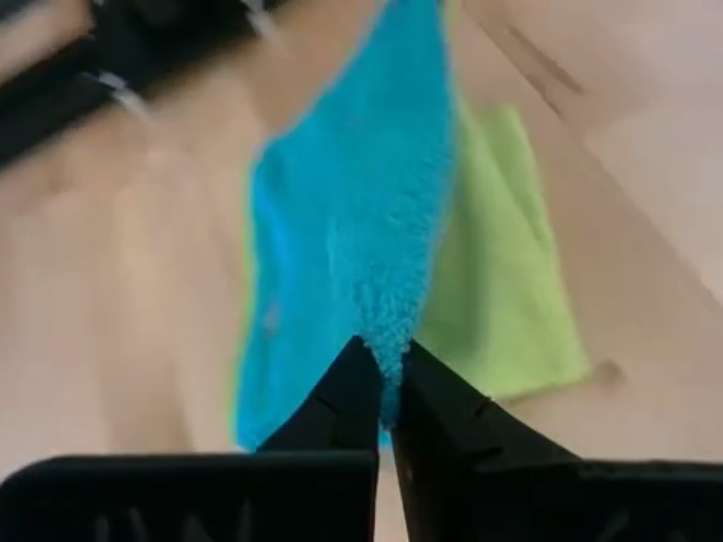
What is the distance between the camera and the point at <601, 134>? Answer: 0.239 m.
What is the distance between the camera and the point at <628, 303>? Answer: 0.206 m.
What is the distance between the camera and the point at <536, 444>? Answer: 0.061 m.
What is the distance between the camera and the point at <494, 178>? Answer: 0.241 m.
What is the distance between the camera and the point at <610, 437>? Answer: 0.189 m.
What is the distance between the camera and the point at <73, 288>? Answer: 0.293 m.
